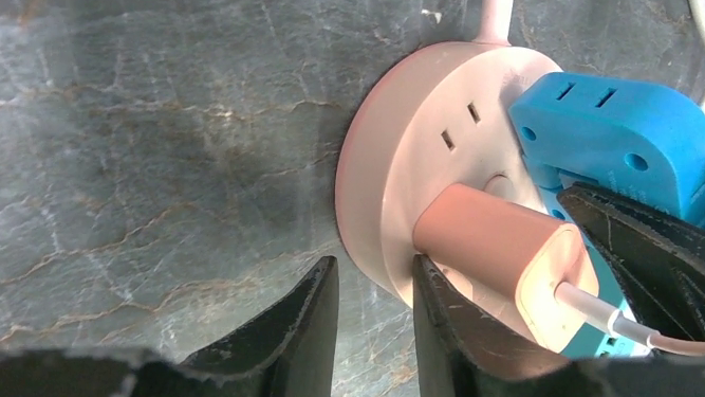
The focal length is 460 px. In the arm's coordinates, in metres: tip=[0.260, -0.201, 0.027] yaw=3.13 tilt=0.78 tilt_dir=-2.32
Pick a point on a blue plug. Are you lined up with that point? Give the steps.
Blue plug: pixel (616, 133)
Spot straight below the gripper: (373, 267)
Error right in the image ~ 0.041 m
Error up in the image ~ 0.046 m
Image right, in the arm's axes = (cos(yaw), sin(yaw)) = (cos(3.13), sin(3.13)) = (-1.000, 0.012)
Image up, in the arm's axes = (-sin(yaw), cos(yaw)) = (-0.012, -1.000)
Move = error right * image right + error up * image up = 0.041 * (-1.000, 0.012) + 0.046 * (-0.012, -1.000) = (-0.042, -0.046) m
Goal = tip + move = (0.260, -0.201) + (-0.042, -0.046) = (0.218, -0.247) m
Length of the move = sqrt((-0.042)**2 + (-0.046)**2) = 0.062 m
Lined up (within 0.02 m)? 0.062 >= 0.02, so no
